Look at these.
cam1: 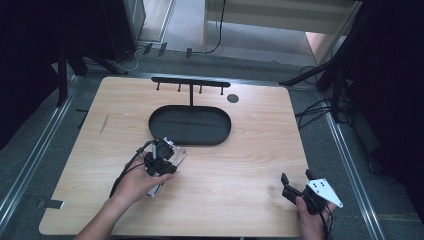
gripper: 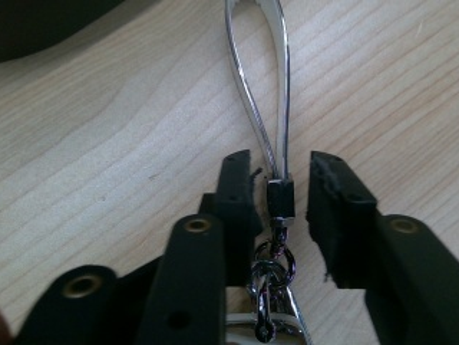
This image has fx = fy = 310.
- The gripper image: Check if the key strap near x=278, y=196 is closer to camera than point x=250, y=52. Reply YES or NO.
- YES.
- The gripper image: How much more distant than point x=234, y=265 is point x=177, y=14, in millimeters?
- Around 45 millimetres, I think.
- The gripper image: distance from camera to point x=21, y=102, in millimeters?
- About 122 millimetres from the camera.
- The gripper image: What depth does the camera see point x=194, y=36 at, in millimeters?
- Somewhere near 123 millimetres.
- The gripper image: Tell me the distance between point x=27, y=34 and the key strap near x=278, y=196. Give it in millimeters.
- ~102 millimetres
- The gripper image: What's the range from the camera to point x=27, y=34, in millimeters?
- The depth is 111 millimetres.
